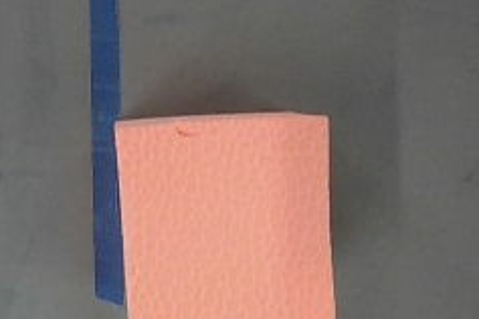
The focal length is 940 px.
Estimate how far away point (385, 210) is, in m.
0.33
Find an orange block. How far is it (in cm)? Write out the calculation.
Pixel: (225, 194)
Edge pixels: (123, 230), (327, 217)
Span in pixels = √((327 - 123)² + (230 - 217)²) = 204 px
True span ≈ 5.7 cm
Distance from the camera = focal length × true span / span in pixels = 940 × 5.7 / 204 = 26.3 cm
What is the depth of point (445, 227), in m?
0.33
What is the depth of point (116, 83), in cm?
31.6
